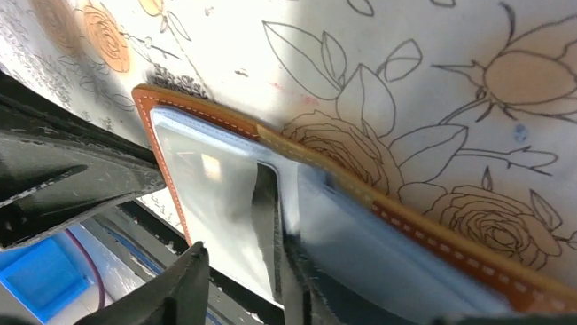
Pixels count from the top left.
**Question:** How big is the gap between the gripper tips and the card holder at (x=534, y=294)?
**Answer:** 0.092 meters.

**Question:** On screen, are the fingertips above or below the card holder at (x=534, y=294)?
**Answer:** Above.

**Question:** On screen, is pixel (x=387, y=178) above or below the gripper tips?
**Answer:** Above.

